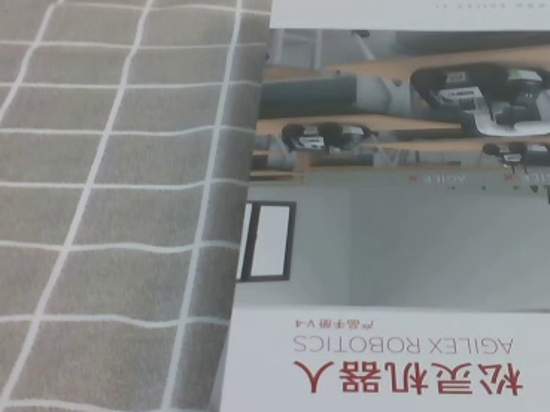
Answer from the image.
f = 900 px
Q1. The surface at (197, 27) or the brochure seen at (498, 242), farther from camera? Reply in plain English.
A1. The surface at (197, 27) is further away.

Q2. For this image, determine the depth of the surface at (187, 169). Reply in plain English.
A2. The surface at (187, 169) sits about 0.373 m away.

Q3. How far from the camera would you say the surface at (331, 14) is? Reply in plain English.
A3. Somewhere near 0.435 m.

